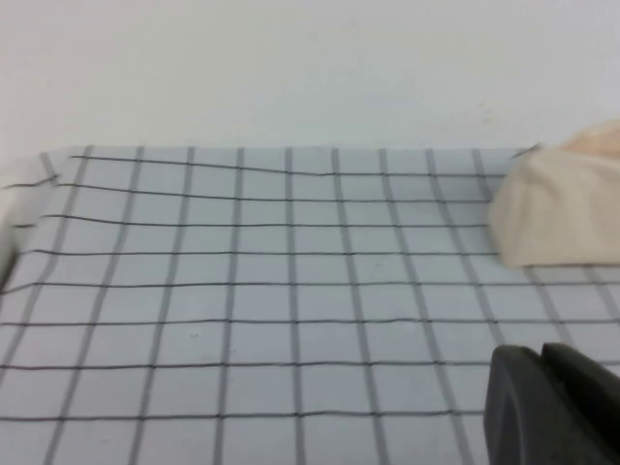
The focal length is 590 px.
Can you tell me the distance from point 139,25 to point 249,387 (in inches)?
12.77

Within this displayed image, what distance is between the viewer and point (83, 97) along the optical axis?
1.778 ft

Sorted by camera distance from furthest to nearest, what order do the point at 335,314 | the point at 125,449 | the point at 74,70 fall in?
1. the point at 74,70
2. the point at 335,314
3. the point at 125,449

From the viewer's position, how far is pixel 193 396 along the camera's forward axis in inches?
14.33

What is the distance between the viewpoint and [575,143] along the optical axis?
0.44 meters

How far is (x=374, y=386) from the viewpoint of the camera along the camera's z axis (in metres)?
0.38

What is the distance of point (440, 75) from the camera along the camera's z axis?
53.9 centimetres

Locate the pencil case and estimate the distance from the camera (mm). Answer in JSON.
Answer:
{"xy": [567, 207], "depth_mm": 426}

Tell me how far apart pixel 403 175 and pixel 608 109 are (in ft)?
0.68

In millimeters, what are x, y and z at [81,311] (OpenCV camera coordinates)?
(-158, 46, 416)

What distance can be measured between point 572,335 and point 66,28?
1.545ft

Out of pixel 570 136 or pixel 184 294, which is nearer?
pixel 184 294

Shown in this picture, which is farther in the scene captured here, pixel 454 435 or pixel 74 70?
pixel 74 70

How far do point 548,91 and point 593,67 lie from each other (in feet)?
0.14

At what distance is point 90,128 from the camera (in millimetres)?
561

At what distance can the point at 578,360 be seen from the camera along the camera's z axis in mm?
102

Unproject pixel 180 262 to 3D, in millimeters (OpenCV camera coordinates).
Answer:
(-98, 13, 458)

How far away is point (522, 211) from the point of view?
17.59 inches
